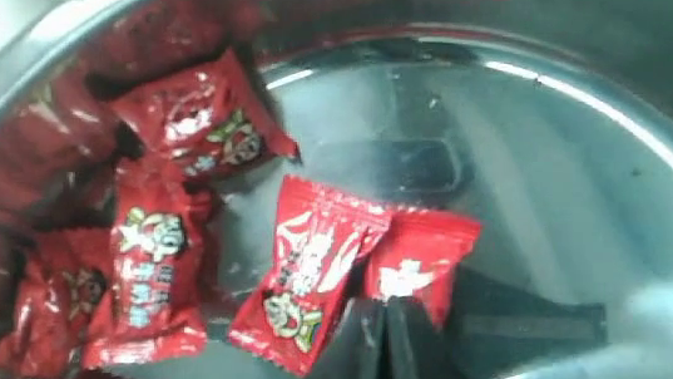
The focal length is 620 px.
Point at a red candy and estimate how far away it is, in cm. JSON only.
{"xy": [330, 227], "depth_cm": 13.4}
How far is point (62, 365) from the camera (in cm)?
13.7
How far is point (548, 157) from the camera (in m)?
0.148
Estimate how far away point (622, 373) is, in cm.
14.9
